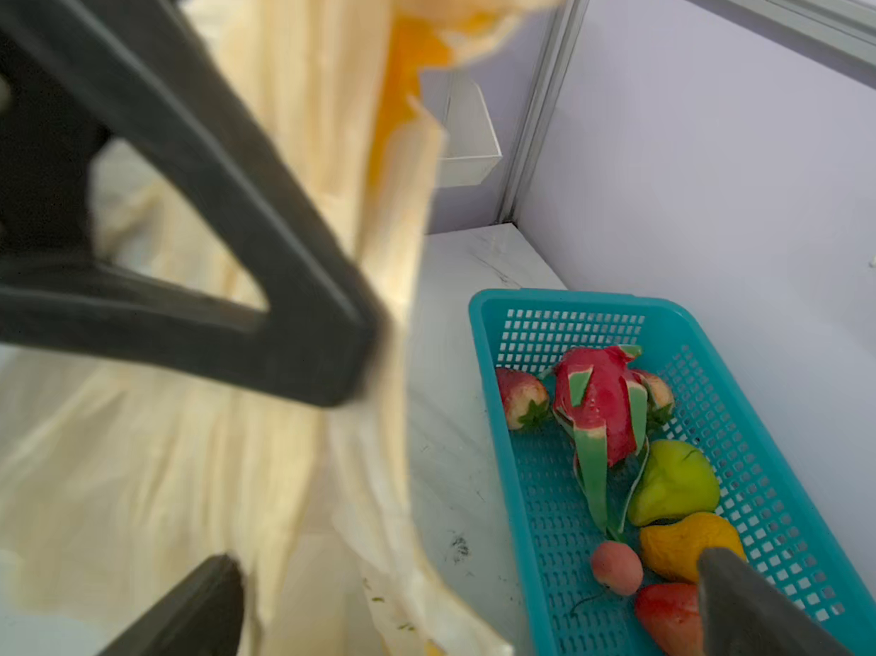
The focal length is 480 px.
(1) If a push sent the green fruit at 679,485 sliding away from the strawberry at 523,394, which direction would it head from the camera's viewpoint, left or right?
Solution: right
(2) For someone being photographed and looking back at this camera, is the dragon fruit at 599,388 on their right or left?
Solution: left
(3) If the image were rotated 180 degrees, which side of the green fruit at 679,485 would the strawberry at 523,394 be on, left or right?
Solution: right
